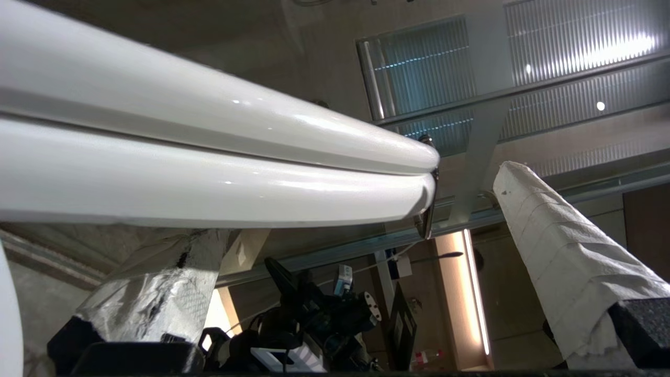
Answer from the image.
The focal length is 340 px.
Query: Does the gap between the lens and the spot at (290, 351) exceed 43 centimeters? Reply YES or NO.
Result: YES
Query: Depth estimate for the spot at (280, 342), please.
Result: about 54.7 centimeters
Query: Does the gap between the lens and the spot at (268, 356) exceed 100 centimeters? Reply YES or NO.
Result: NO
Query: How far is the spot at (290, 351) away from the spot at (268, 356)?
Result: about 3.6 centimeters
